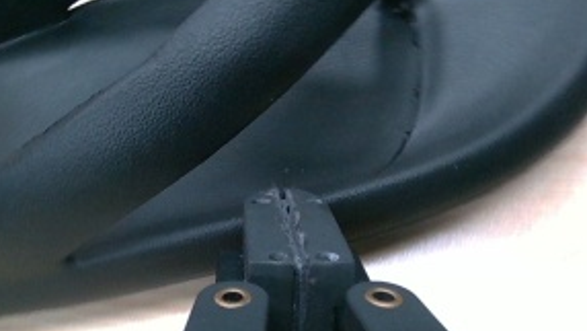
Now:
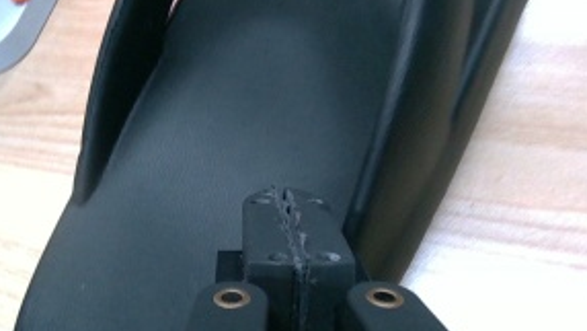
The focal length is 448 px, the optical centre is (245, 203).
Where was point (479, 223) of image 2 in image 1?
hidden
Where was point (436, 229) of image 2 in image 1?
hidden
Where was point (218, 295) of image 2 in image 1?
on the gripper
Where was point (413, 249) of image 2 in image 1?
out of view
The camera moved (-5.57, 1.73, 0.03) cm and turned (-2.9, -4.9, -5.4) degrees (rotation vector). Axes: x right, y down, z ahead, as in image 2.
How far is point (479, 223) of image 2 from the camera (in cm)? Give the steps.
Match in image 1: hidden, so can't triangulate
Depth ~ 12.7 cm
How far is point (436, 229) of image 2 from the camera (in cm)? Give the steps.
Match in image 1: hidden, so can't triangulate
Depth ~ 12.9 cm
